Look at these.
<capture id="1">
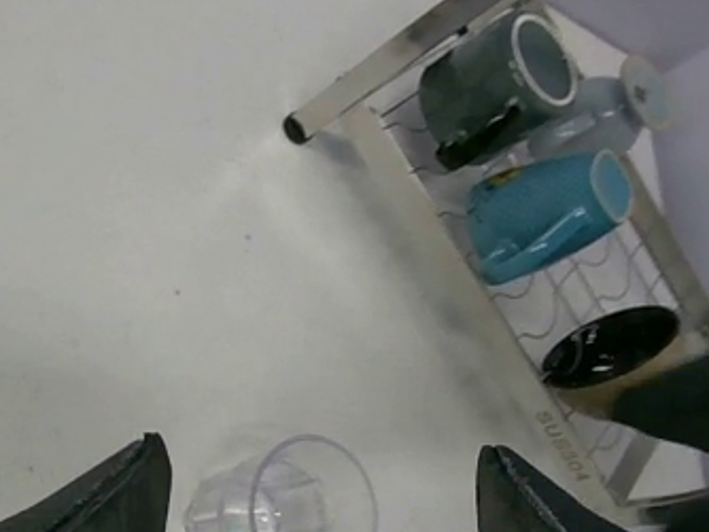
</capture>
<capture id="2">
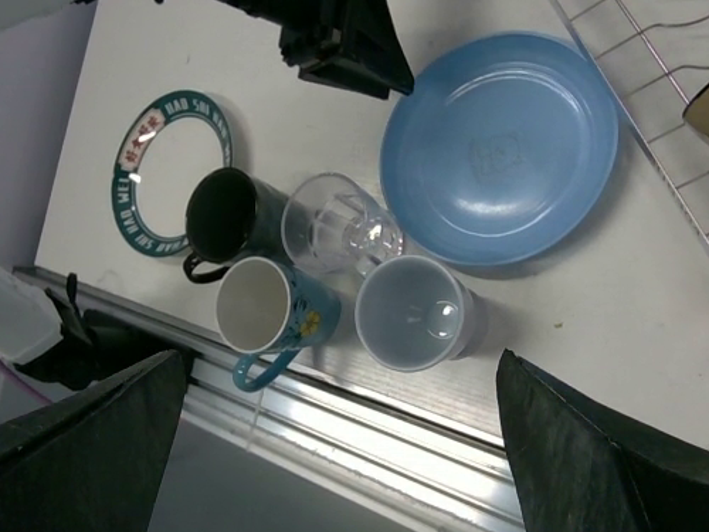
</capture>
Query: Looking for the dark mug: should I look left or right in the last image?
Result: left
